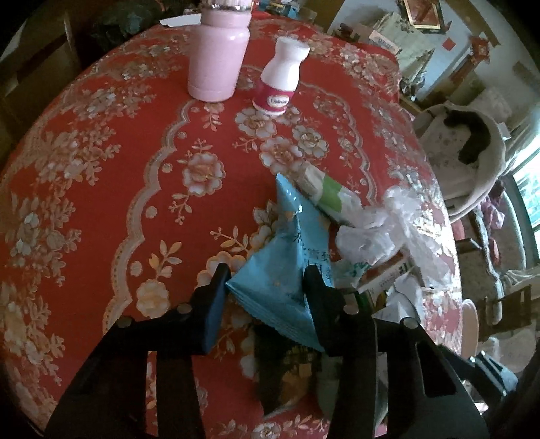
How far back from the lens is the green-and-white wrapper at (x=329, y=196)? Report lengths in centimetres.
Somewhere near 20.1 centimetres.
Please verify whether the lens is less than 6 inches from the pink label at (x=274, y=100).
No.
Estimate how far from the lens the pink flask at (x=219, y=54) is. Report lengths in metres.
It's roughly 0.177 metres from the lens.
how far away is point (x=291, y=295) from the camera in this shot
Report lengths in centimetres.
The depth is 11.2 centimetres.
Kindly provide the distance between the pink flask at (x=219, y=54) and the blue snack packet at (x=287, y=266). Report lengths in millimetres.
The distance is about 233 millimetres.
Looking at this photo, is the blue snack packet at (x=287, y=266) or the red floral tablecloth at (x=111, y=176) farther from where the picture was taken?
The red floral tablecloth is further away.
